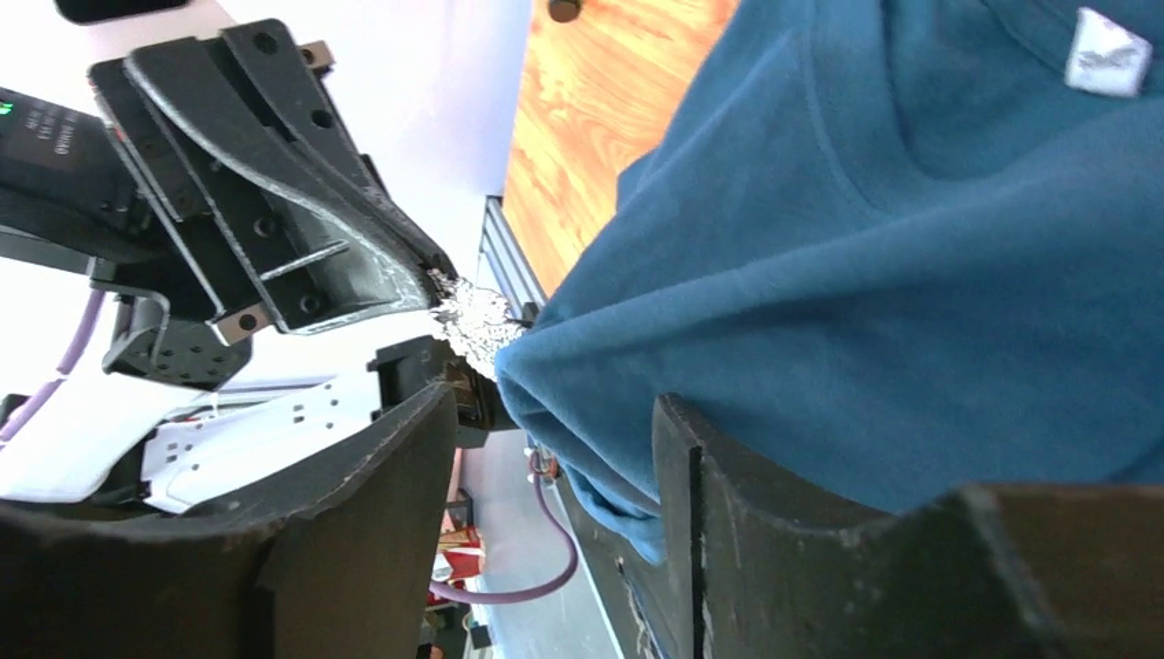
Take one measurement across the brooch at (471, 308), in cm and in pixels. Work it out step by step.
Actual size ~ 1.9 cm
Edge pixels: (450, 345), (484, 288)
Size in the image = sqrt((484 - 450)**2 + (345 - 288)**2) = 66 px
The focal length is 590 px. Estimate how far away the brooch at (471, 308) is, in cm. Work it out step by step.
Depth = focal length * actual size / size in the image = 590 * 1.9 / 66 = 17.0 cm
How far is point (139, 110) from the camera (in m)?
0.183
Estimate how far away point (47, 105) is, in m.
0.229
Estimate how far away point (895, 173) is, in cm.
16.4
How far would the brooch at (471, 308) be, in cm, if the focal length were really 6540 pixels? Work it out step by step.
Depth = focal length * actual size / size in the image = 6540 * 1.9 / 66 = 188.3 cm
